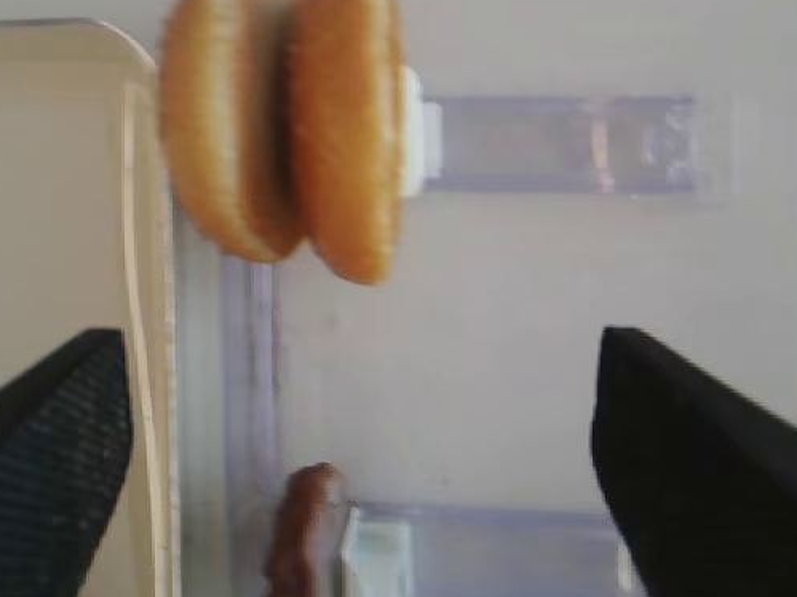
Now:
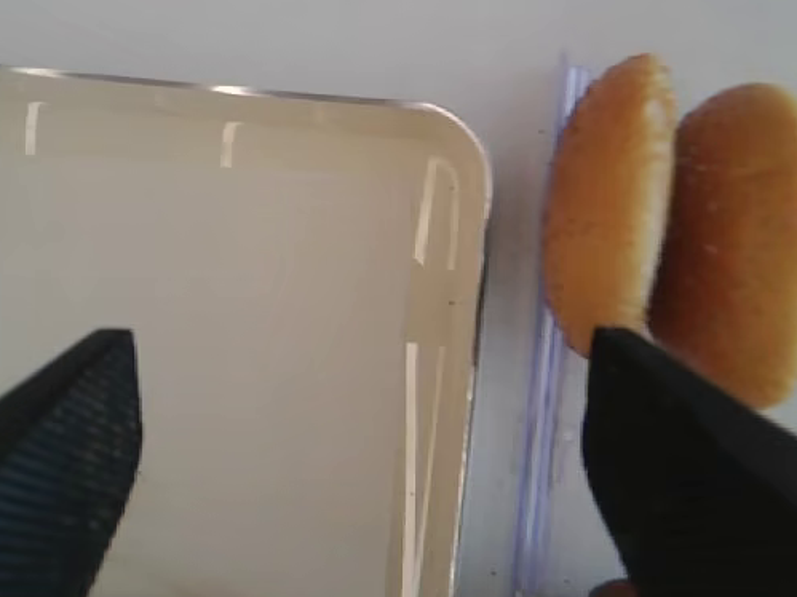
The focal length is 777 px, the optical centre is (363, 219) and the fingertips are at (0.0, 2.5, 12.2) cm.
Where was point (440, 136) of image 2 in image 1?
[120, 53]
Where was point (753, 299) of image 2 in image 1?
[331, 172]
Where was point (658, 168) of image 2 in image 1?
[222, 51]
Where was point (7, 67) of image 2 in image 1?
out of view
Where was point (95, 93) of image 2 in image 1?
out of view
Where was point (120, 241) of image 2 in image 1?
out of view
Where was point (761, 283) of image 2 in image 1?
[335, 155]
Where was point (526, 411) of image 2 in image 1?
[244, 322]
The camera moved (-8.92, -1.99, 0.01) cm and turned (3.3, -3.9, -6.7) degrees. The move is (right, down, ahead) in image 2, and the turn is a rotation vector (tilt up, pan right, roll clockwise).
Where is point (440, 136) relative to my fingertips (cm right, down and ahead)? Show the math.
Same point in image 1: (120, 53)
Lens distortion: small
Corrected for the turn = (120, 53) rotated by (-3.3, 3.9, 6.7) degrees = (197, 78)
Parallax in x = 197 - 440 = -243 px
Pixels from centre = 197 - 363 = -166 px
Depth = (focal length * move right - pixels from centre * move ahead) / parallax = (777 * (-8.92) - (-166) * 0.01) / (-243) = (-6930.84 - (-1.66)) / (-243) = -6929.18 / (-243) = 28.5 cm
Right of the camera = (x - centre x) * depth / focal length = (440 - 363) * 28.5 / 777 = 2.8 cm
Down from the camera = (y - centre y) * depth / focal length = (136 - 219) * 28.5 / 777 = -3.0 cm
From the fingertips = (right, down, depth) - fingertips = (2.8, -3.0, 28.5) - (0.0, 2.5, 12.2) = (2.8, -5.5, 16.3) cm
Between the fingers? no
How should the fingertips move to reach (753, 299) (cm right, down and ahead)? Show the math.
Same point in image 1: (331, 172)
Lens distortion: small
Corrected for the turn = (331, 172) rotated by (-3.3, 3.9, 6.7) degrees = (387, 216)
Parallax in x = 387 - 753 = -366 px
Pixels from centre = 387 - 363 = 24 px
Depth = (focal length * move right - pixels from centre * move ahead) / parallax = (777 * (-8.92) - 24 * 0.01) / (-366) = (-6930.84 - 0.24) / (-366) = -6931.08 / (-366) = 18.9 cm
Right of the camera = (x - centre x) * depth / focal length = (753 - 363) * 18.9 / 777 = 9.5 cm
Down from the camera = (y - centre y) * depth / focal length = (299 - 219) * 18.9 / 777 = 1.9 cm
From the fingertips = (right, down, depth) - fingertips = (9.5, 1.9, 18.9) - (0.0, 2.5, 12.2) = (9.5, -0.6, 6.7) cm
Between the fingers? no
